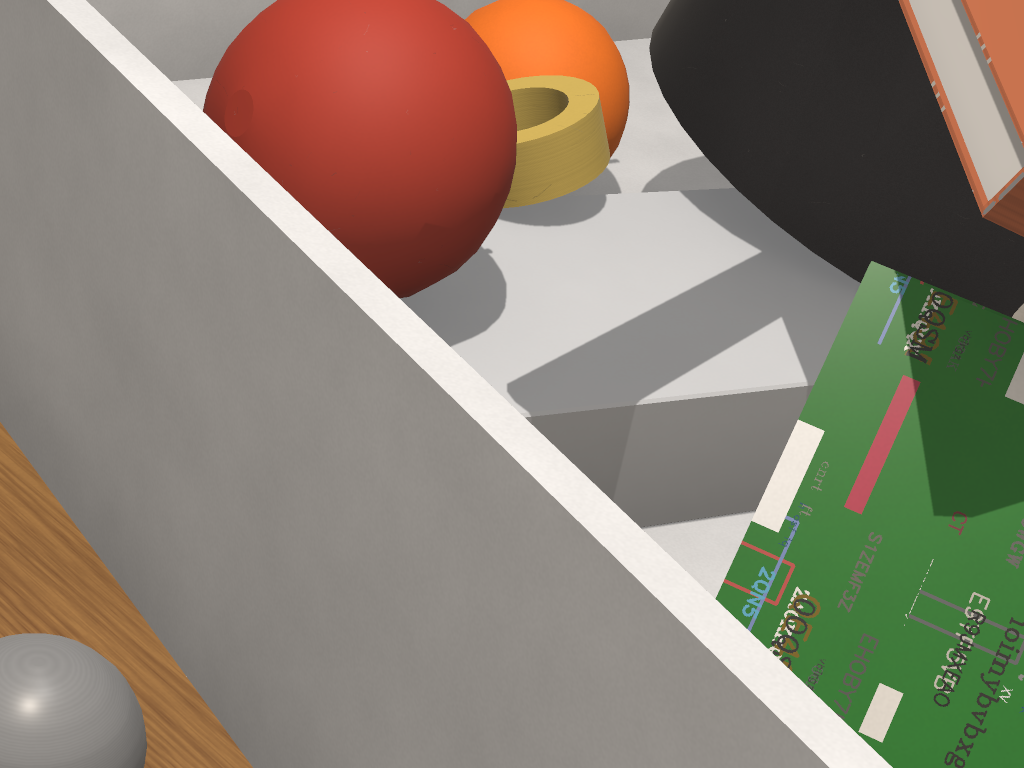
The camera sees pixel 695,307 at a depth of 52.2 cm.
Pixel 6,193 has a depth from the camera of 46.0 cm.
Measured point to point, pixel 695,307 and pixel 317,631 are 18.7 cm apart.
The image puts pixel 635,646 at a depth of 29.0 cm.
